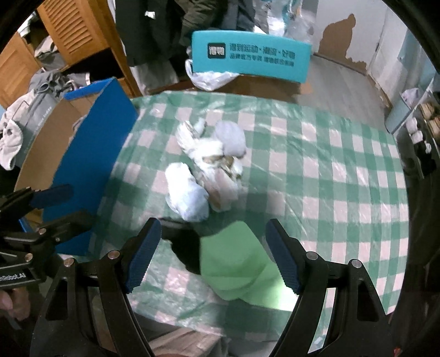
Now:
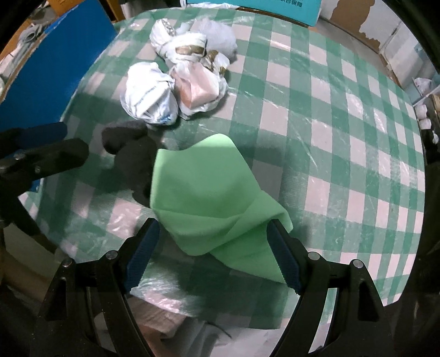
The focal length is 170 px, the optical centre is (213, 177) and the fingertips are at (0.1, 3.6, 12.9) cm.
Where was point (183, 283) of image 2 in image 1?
[221, 317]
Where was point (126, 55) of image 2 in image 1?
[155, 148]
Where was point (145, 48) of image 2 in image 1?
[170, 140]
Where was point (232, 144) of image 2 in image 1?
[247, 227]
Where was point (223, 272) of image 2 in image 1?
[247, 307]
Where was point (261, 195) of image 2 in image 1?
[270, 260]
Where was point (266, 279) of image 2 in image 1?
[277, 309]
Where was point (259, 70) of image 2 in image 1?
[263, 162]
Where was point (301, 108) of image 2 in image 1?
[295, 189]
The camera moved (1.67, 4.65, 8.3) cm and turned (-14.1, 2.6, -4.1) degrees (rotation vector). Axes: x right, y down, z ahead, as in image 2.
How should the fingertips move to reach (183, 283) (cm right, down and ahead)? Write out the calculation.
Match in image 1: (221, 317)
Lens distortion: too large to triangulate
Depth ≈ 12.2 cm
Right of the camera ≈ -2.5 cm
Down from the camera ≈ 8.9 cm
Offset = (right, down, depth) − fingertips = (-2.5, 8.9, 12.2) − (0.1, 3.6, 12.9) = (-2.6, 5.3, -0.7) cm
Would the fingertips close on that exact spot? no
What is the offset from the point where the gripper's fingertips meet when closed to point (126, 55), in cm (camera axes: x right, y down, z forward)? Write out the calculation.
Match in image 1: (155, 148)
Lens distortion: too large to triangulate
Depth ≈ 16.8 cm
Right of the camera ≈ -12.2 cm
Down from the camera ≈ -17.1 cm
Offset = (right, down, depth) − fingertips = (-12.2, -17.1, 16.8) − (0.1, 3.6, 12.9) = (-12.3, -20.7, 3.9) cm
Would the fingertips close on that exact spot? no
